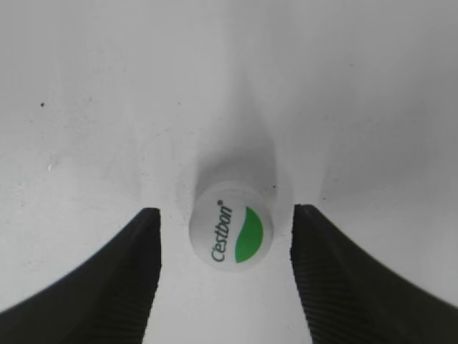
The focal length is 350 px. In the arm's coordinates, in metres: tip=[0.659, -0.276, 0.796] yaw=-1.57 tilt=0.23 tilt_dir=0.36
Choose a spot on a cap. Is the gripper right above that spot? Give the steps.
Cap: at (232, 223)
Spot straight below the gripper: (227, 231)
Gap right in the image ≈ 0.002 m
Gap up in the image ≈ 0.004 m
Image right, in the arm's axes = (cos(yaw), sin(yaw)) = (cos(-1.57), sin(-1.57)) = (0.001, -1.000)
Image up, in the arm's axes = (-sin(yaw), cos(yaw)) = (1.000, 0.001)
Move = gap right × image right + gap up × image up = 0.002 × (0.001, -1.000) + 0.004 × (1.000, 0.001) = (0.004, -0.002) m
Target = tip + move = (0.659, -0.276) + (0.004, -0.002) = (0.663, -0.278) m
Distance to move = √(0.004² + (-0.002)²) = 0.004 m
Lined up (within 0.02 m)? 0.004 < 0.02, so yes
